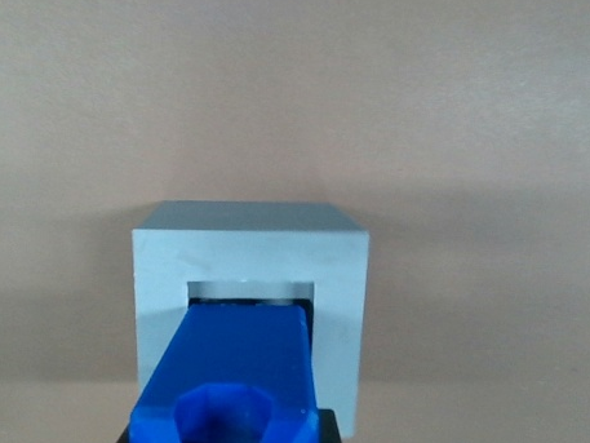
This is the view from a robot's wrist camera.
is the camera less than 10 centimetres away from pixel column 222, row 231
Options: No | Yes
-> No
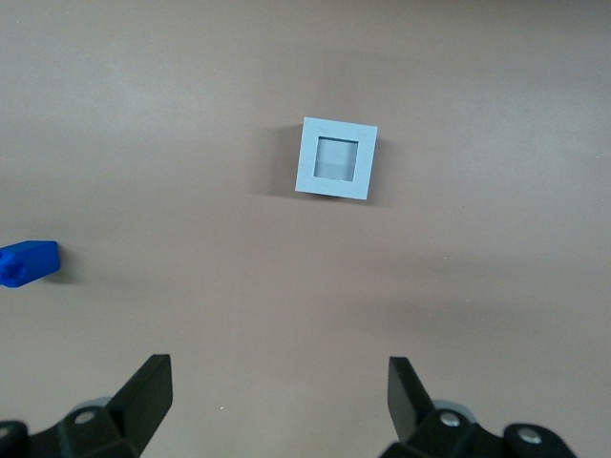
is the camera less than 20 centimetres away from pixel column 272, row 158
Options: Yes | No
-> No
